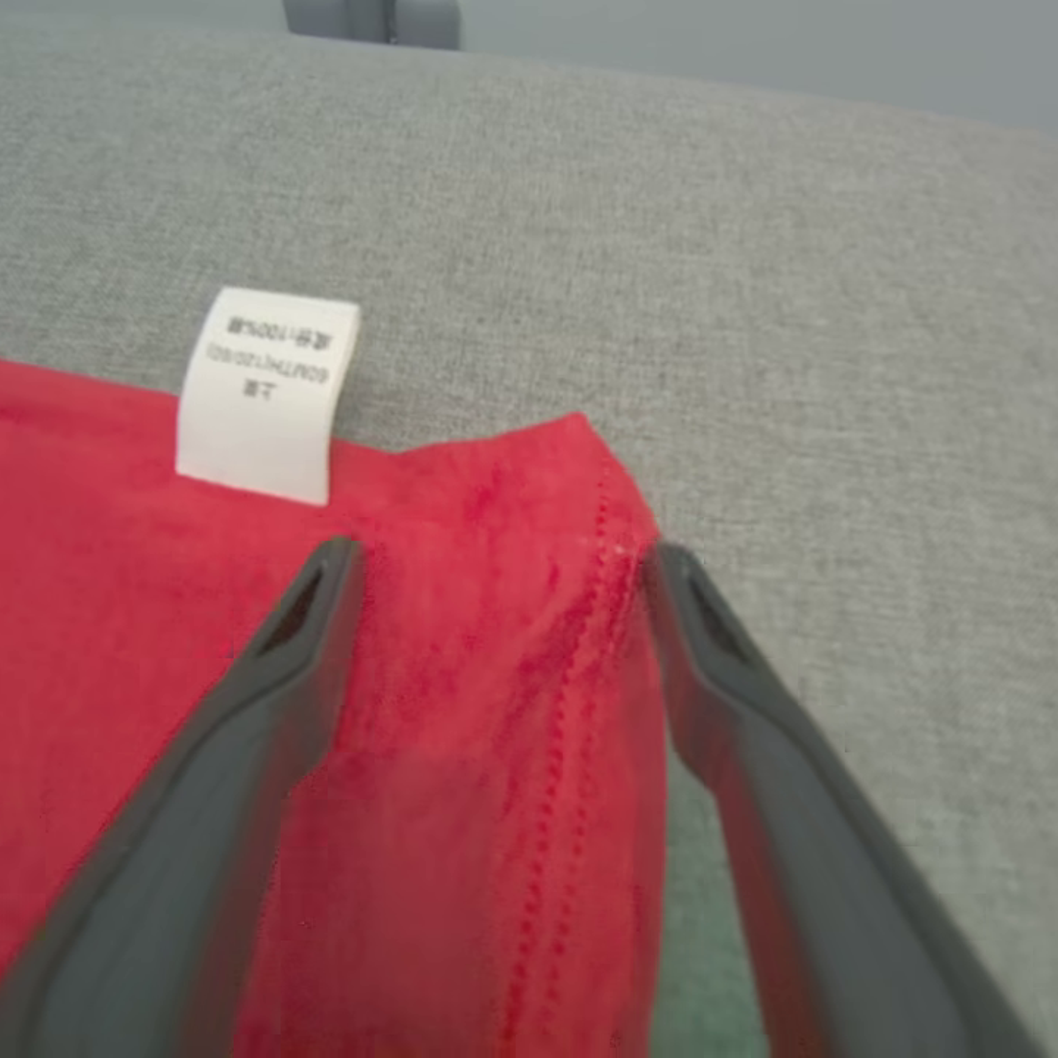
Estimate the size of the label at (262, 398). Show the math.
Physical span: about 3.0 cm
Edge pixels: (247, 487), (281, 294)
Span in pixels = sqrt((281 - 247)^2 + (487 - 294)^2) = 196 px
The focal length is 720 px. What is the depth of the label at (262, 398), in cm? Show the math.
Depth = focal length * physical span / span in pixels = 720 * 3.0 / 196 = 11.0 cm
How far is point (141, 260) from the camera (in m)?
0.14
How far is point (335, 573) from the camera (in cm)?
9.5
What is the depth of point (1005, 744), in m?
0.11
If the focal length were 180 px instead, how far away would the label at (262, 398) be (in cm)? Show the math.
Depth = focal length * physical span / span in pixels = 180 * 3.0 / 196 = 2.8 cm
